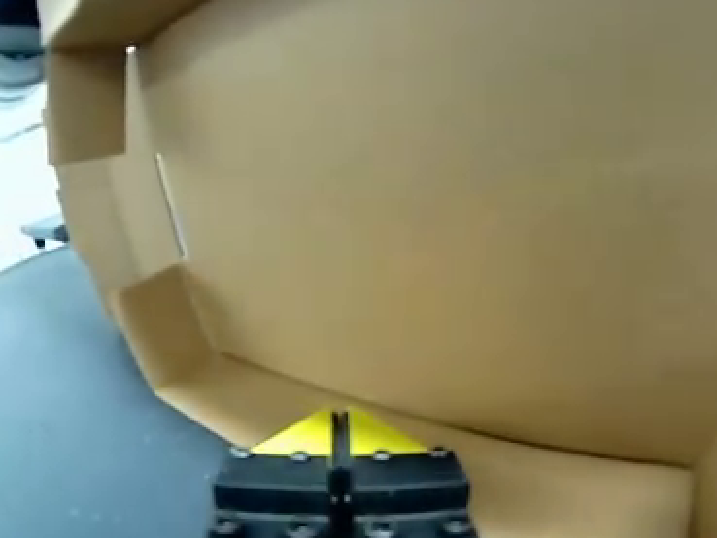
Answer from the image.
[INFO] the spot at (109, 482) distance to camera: 10 cm
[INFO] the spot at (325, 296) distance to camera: 12 cm
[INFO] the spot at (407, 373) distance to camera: 12 cm
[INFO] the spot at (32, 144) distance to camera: 197 cm
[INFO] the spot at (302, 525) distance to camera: 7 cm
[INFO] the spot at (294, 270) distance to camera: 13 cm
